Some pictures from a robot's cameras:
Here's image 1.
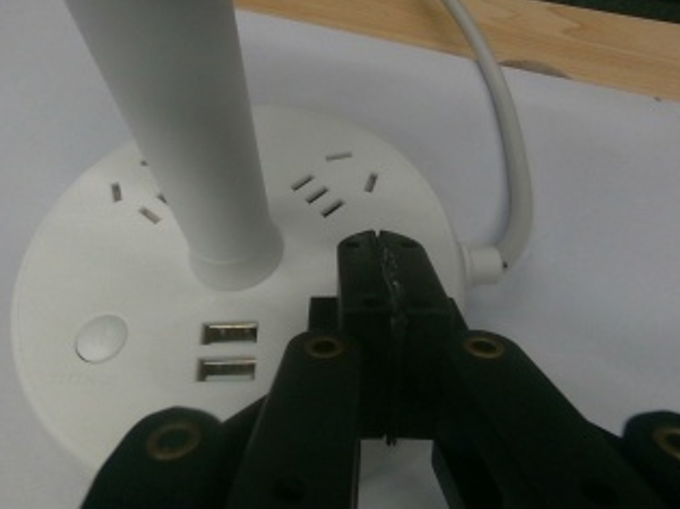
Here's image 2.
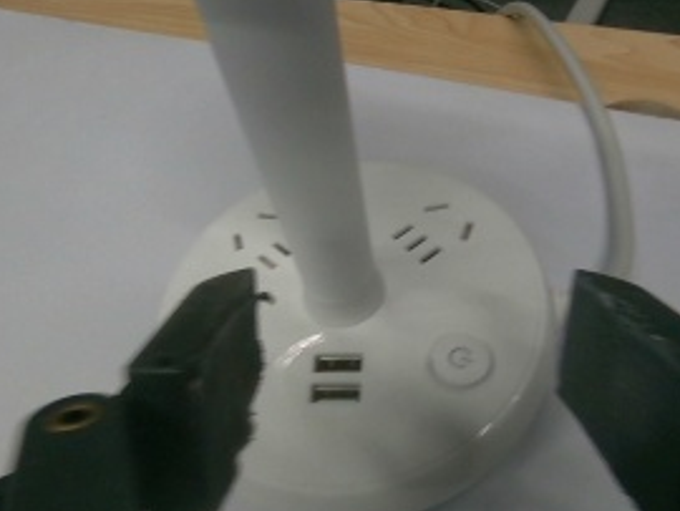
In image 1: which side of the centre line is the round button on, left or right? left
